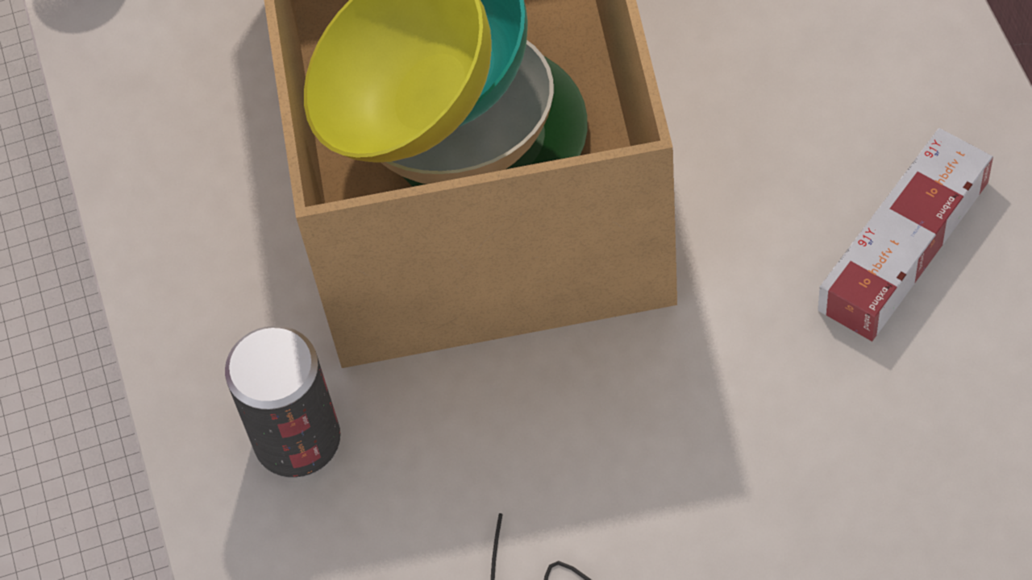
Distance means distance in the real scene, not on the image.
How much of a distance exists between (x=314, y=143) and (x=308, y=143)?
0.078 m

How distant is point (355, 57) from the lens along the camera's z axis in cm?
171.8

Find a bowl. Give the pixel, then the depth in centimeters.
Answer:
[396,76], 171.6 centimeters

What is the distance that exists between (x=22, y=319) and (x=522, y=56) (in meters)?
1.203

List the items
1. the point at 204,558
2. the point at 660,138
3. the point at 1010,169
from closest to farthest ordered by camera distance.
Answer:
the point at 660,138, the point at 204,558, the point at 1010,169

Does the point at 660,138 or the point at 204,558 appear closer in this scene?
the point at 660,138

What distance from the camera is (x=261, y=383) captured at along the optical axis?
160.8 centimetres

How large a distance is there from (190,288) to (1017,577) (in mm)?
662

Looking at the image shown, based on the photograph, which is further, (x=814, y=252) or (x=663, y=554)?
(x=814, y=252)

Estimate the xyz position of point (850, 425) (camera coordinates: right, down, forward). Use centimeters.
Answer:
(24.6, 10.0, 169.2)

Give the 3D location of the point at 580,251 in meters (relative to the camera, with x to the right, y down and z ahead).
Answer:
(0.046, -0.028, 1.660)

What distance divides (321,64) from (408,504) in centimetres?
33.2

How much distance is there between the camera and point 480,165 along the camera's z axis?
169.5cm

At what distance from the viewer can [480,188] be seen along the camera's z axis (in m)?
1.565

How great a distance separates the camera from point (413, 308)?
1688mm

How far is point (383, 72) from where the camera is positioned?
1.719 m

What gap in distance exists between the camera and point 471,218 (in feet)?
5.237

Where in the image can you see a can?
(283, 400)

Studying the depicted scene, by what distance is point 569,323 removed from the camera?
174.9cm
